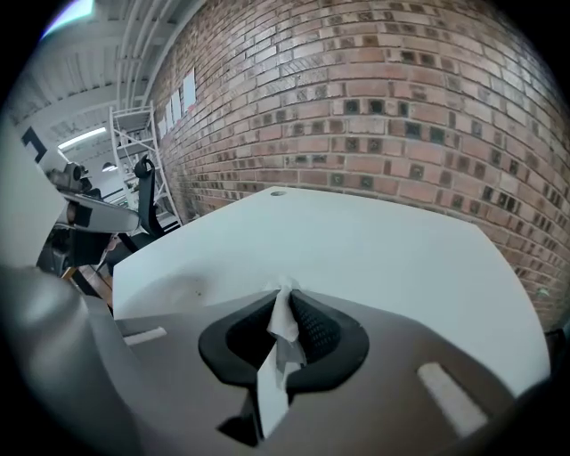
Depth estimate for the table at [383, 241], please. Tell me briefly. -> The camera depth at the table at [383, 241] is 208 millimetres.
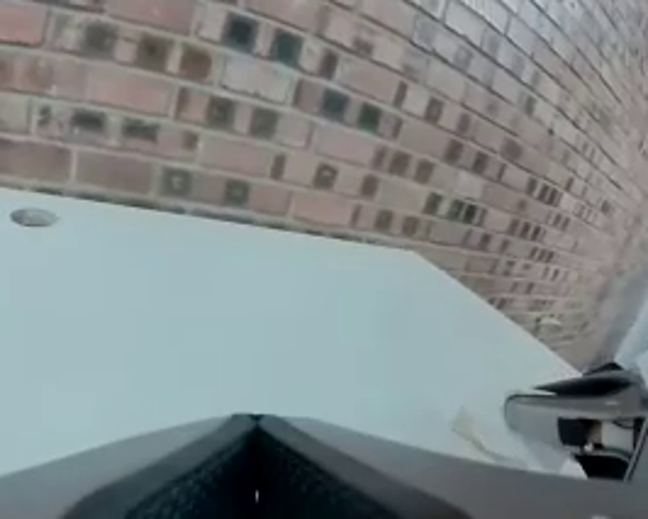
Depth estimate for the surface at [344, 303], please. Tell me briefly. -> The camera depth at the surface at [344, 303] is 455 millimetres.
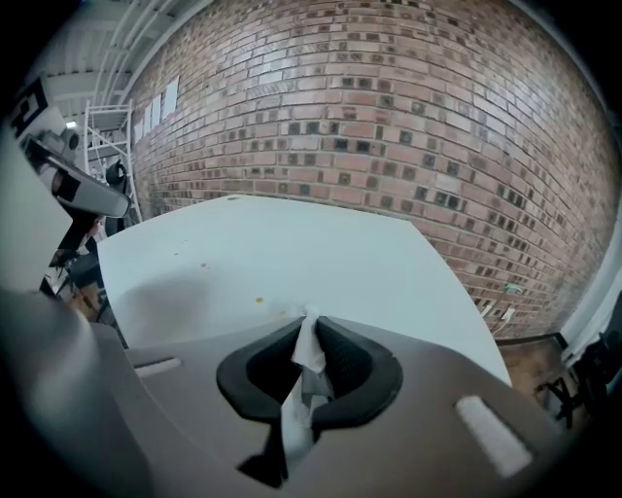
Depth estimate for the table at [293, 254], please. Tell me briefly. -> The camera depth at the table at [293, 254] is 226 millimetres.
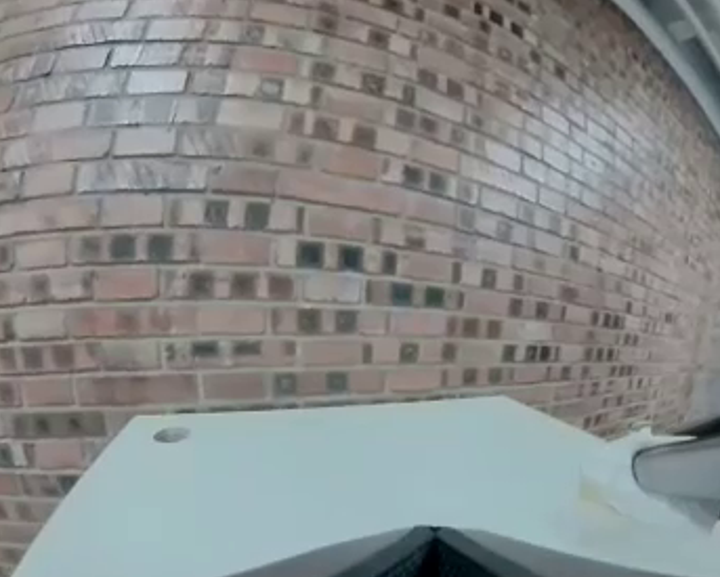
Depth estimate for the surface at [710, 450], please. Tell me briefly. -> The camera depth at the surface at [710, 450] is 80 millimetres.
